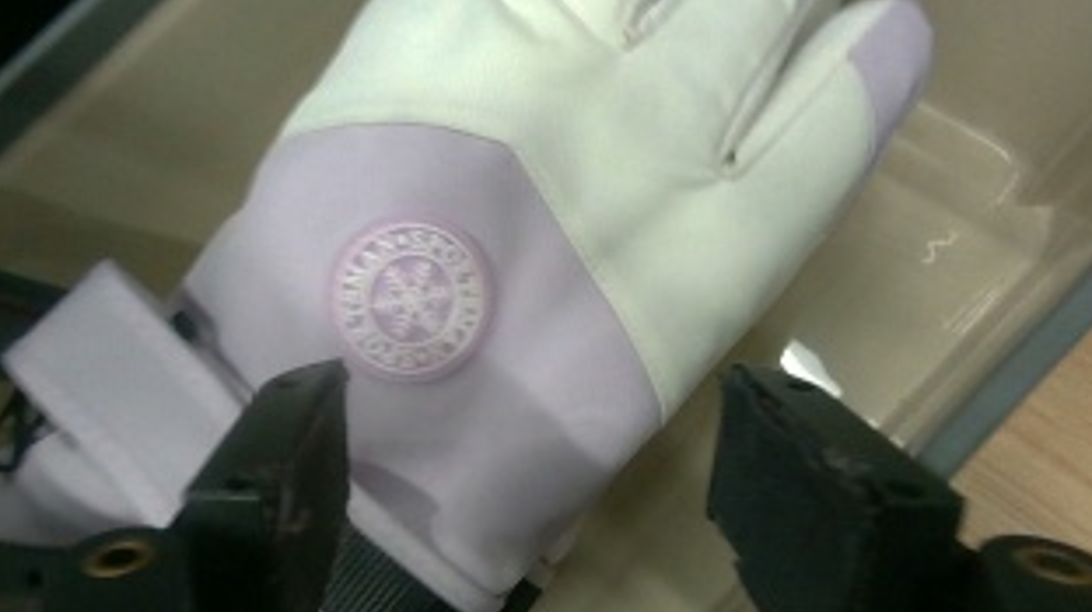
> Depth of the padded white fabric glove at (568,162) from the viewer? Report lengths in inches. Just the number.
5.4
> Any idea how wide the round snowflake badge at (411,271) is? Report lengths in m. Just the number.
0.028
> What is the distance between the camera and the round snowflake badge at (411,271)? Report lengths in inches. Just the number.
5.3
